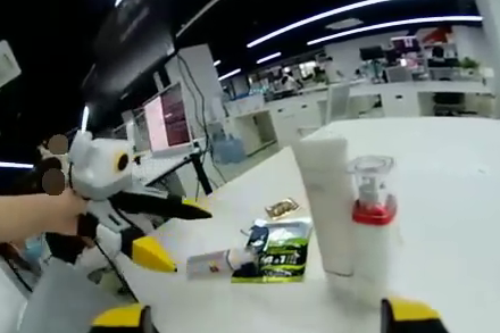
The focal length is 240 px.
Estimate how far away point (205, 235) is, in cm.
50.4
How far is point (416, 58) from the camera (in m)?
3.269
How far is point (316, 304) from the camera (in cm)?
26.6
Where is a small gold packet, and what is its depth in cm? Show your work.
Location: (286, 206)
Opposite edges: (268, 214), (296, 202)
Span in the image = √((296 − 268)² + (214 − 202)²) = 30 px
Real span ≈ 6.7 cm
Depth = focal length × real span / span in the image = 240 × 6.7 / 30 = 53.6 cm
